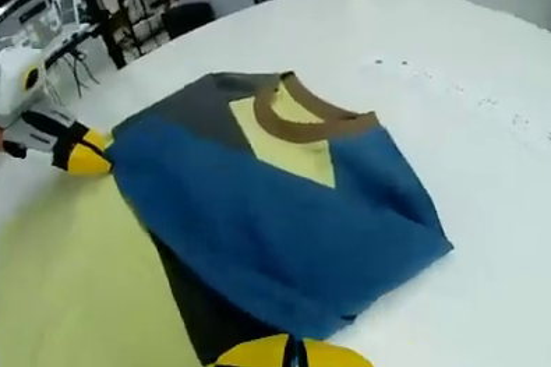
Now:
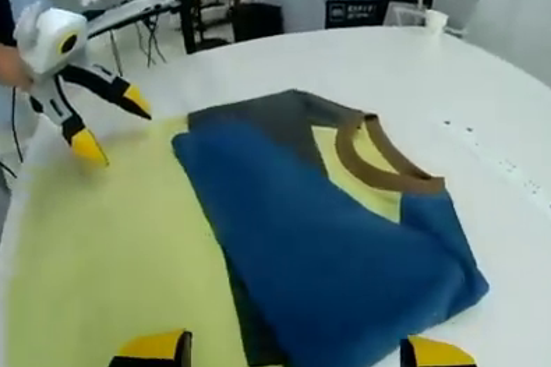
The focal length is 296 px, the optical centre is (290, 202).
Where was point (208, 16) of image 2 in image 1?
[141, 30]
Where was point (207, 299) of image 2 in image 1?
[150, 305]
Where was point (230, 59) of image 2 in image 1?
[154, 63]
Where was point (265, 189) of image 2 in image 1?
[189, 177]
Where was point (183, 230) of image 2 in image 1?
[121, 242]
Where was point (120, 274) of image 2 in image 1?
[74, 301]
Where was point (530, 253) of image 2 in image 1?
[499, 171]
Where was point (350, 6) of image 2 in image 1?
out of view
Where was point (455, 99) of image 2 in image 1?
[385, 38]
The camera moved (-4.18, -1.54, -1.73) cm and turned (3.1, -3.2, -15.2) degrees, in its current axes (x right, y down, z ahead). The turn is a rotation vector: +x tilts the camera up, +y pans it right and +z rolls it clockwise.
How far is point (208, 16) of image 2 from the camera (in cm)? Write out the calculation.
Match in image 1: (141, 30)
Lens distortion: too large to triangulate
Depth by eye ≈ 346.1 cm
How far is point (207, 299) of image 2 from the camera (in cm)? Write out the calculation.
Match in image 1: (150, 305)
Lens distortion: too large to triangulate
Depth by eye ≈ 19.2 cm
